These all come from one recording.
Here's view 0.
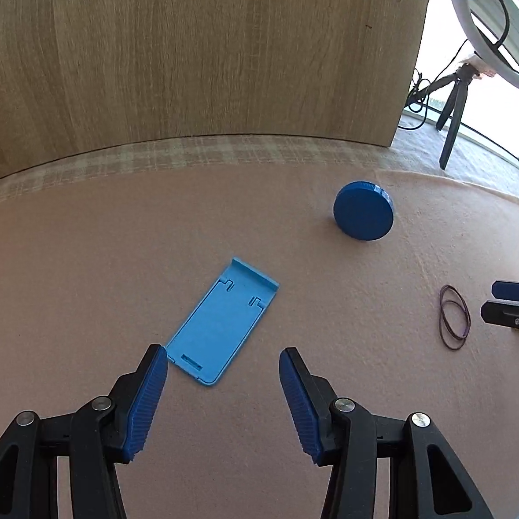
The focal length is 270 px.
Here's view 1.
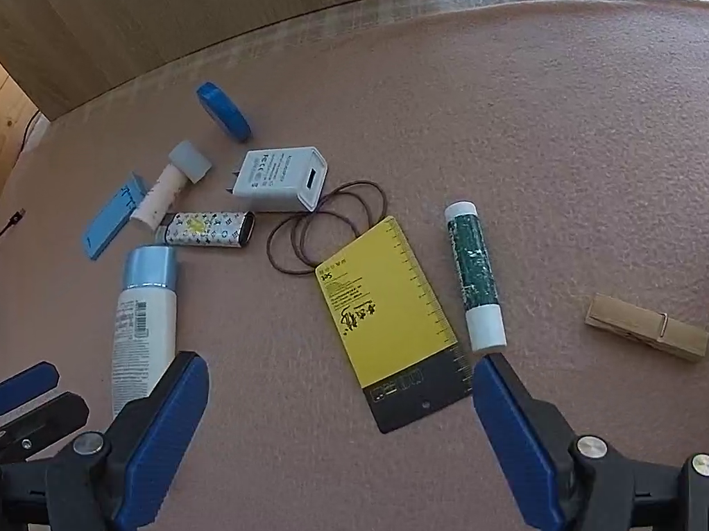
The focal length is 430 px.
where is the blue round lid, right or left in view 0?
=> Right.
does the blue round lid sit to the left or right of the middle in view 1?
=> Left.
